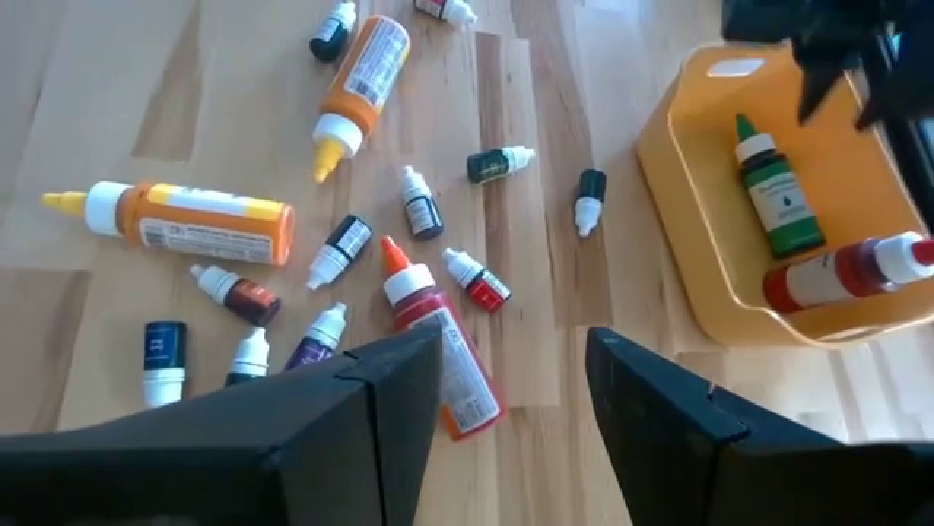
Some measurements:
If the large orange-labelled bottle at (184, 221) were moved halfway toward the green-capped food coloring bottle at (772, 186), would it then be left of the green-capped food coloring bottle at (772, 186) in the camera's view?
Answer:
yes
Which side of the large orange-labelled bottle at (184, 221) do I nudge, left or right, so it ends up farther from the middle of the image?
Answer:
right
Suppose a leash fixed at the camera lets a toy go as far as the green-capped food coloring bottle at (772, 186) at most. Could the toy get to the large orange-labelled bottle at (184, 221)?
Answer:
yes
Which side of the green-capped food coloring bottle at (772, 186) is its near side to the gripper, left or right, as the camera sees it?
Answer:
left
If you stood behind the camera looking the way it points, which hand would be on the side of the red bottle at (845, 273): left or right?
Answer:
right
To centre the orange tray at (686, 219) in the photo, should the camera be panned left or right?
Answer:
right
